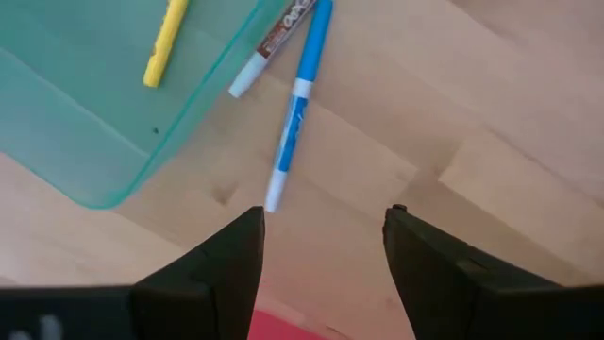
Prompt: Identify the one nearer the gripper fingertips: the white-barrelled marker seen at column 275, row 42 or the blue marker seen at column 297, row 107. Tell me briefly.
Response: The blue marker is the nearer one.

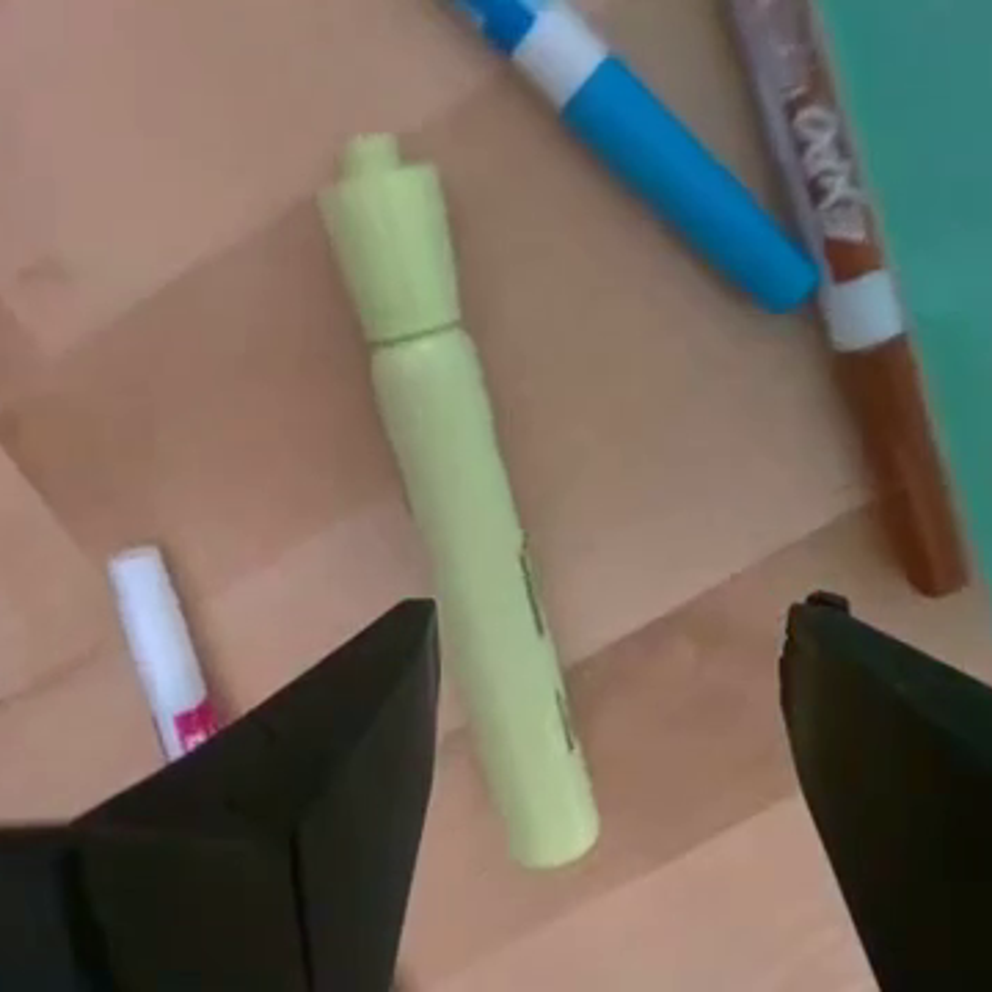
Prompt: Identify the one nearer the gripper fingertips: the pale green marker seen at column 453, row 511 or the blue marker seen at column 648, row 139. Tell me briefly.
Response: The pale green marker is the nearer one.

